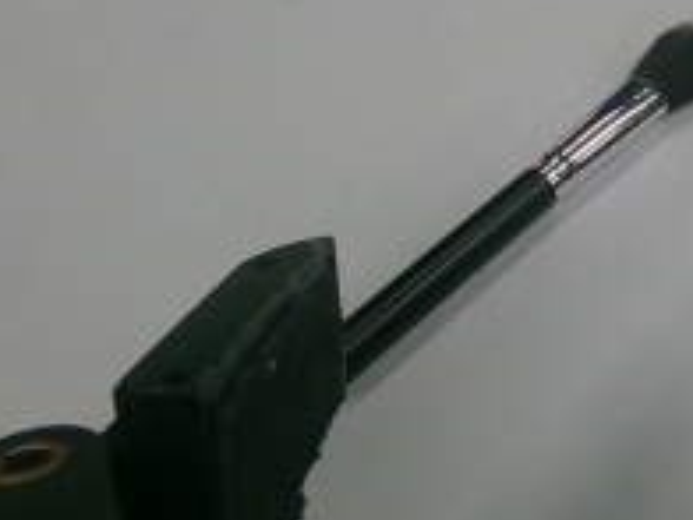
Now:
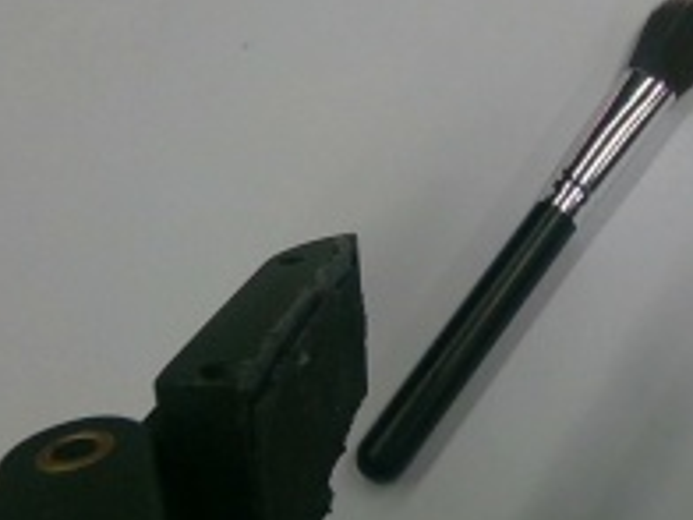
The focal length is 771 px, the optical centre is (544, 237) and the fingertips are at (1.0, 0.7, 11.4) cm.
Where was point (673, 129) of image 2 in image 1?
[661, 139]
